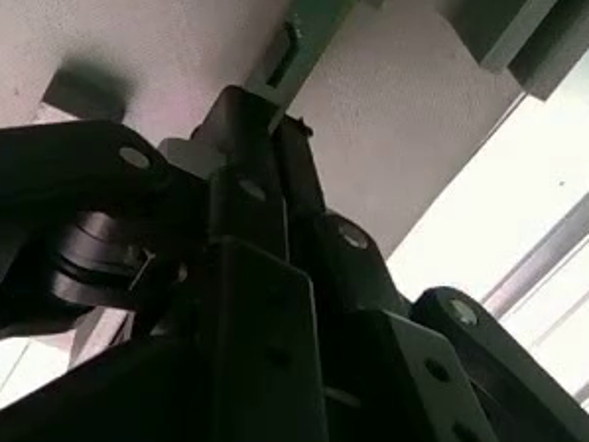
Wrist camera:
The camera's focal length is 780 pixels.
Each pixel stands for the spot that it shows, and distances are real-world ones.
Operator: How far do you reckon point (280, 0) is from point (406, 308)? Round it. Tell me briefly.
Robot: 7 cm or so.
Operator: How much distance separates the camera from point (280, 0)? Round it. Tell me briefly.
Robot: 16 cm or so.
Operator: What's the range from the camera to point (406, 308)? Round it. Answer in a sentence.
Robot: I'd say 13 cm.
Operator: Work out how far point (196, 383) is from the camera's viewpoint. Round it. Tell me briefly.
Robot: Somewhere near 8 cm.
